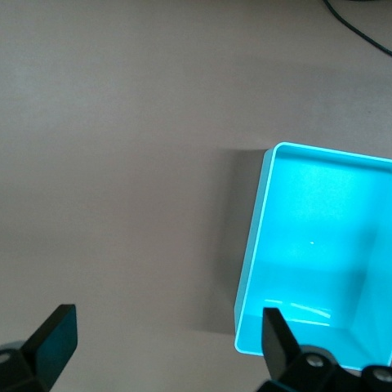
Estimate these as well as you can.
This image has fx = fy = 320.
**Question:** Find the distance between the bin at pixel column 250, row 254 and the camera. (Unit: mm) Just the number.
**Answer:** 452

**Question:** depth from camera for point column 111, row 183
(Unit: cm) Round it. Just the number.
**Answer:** 54

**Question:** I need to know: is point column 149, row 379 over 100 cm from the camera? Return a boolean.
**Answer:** false

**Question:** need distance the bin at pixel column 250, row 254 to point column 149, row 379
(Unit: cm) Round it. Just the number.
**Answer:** 35

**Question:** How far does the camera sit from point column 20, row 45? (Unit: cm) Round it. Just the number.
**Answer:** 50

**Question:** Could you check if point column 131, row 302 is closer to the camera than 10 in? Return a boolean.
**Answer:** false

